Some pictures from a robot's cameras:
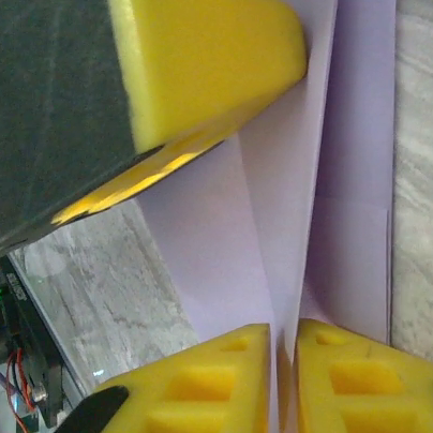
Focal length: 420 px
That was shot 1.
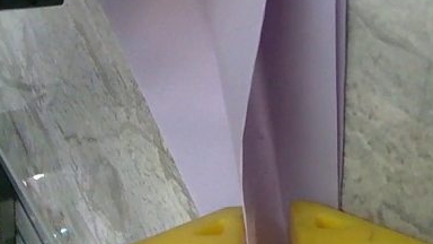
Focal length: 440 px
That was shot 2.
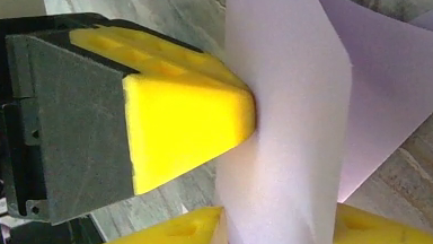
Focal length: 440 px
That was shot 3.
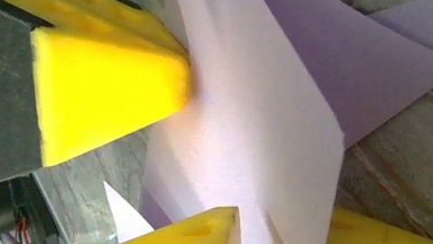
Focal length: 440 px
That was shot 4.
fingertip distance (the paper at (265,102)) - 26 mm
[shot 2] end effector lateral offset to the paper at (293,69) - right by 4 mm
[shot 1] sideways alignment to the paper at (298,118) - right by 4 mm
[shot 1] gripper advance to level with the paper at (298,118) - 23 mm
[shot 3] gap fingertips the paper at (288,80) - 38 mm
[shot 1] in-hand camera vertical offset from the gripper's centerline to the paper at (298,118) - up by 44 mm
